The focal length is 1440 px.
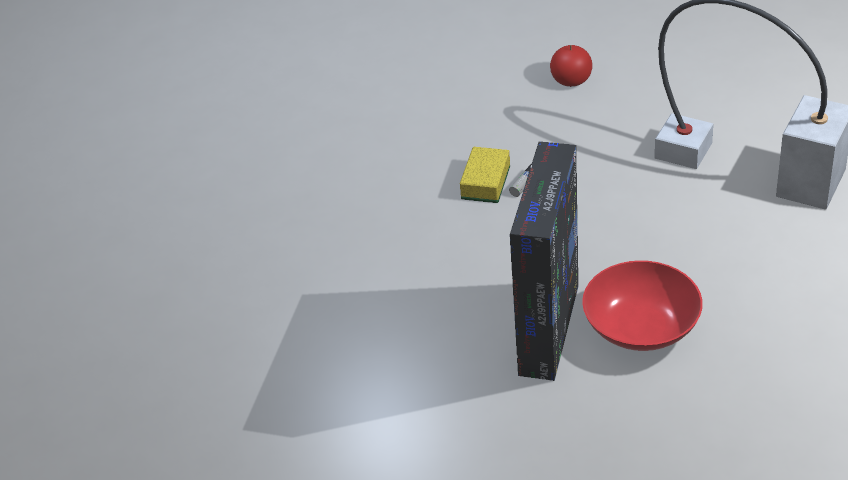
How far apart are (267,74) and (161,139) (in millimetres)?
254

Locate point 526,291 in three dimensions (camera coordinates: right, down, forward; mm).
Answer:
(142, 72, 2001)

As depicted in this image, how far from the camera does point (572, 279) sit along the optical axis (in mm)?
2178

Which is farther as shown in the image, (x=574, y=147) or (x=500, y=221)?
(x=500, y=221)

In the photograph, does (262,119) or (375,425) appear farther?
(262,119)

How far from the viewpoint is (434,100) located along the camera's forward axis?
2636 mm

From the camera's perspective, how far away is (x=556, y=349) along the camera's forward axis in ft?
6.878

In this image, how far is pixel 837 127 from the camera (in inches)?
89.51

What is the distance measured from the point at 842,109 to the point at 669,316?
0.457m

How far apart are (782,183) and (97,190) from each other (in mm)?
1171

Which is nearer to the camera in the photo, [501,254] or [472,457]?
[472,457]

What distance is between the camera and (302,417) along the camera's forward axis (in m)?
2.104

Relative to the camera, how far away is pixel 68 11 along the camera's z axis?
2.962 m

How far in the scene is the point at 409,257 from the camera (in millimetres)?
2335

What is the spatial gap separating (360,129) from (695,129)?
59.5cm

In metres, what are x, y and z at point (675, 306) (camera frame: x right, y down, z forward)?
(0.382, 0.101, 2.188)

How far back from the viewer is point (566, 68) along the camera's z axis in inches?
101.75
